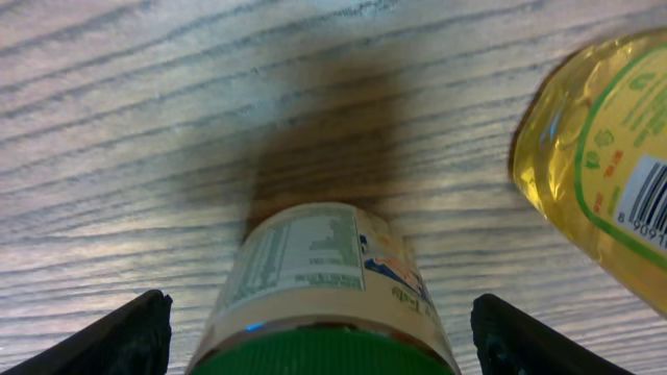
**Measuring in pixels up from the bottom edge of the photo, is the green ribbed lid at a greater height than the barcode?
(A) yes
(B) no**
(B) no

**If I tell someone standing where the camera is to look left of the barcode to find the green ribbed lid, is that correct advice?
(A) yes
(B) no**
(A) yes

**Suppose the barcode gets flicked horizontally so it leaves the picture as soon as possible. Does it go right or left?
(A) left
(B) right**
(B) right

